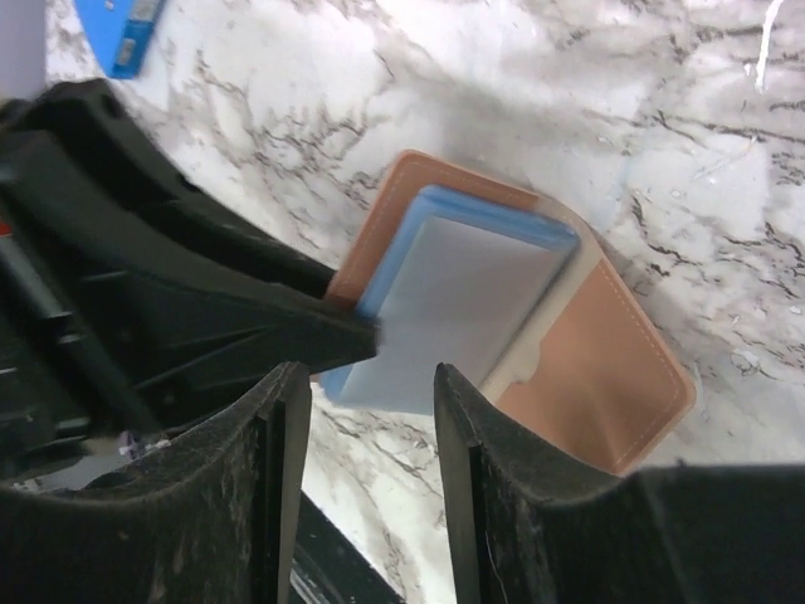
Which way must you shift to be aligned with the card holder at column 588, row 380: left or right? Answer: Right
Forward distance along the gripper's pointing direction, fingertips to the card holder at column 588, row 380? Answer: 1.2 centimeters
